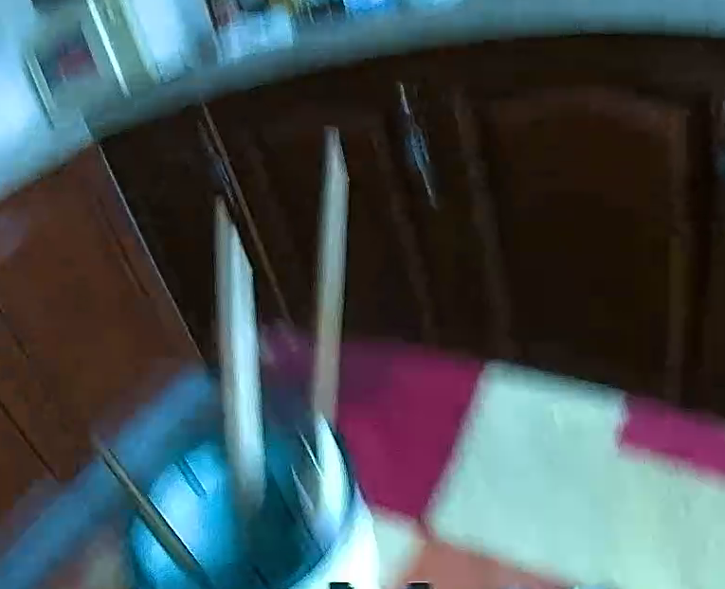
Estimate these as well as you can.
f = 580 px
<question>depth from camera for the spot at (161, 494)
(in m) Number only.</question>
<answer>0.278</answer>
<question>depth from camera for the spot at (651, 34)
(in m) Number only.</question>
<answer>0.516</answer>
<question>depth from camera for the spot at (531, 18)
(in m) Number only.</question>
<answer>0.572</answer>
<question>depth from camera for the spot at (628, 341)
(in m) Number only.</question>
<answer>0.732</answer>
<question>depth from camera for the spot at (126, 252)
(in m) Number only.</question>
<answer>1.268</answer>
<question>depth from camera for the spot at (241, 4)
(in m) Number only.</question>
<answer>1.145</answer>
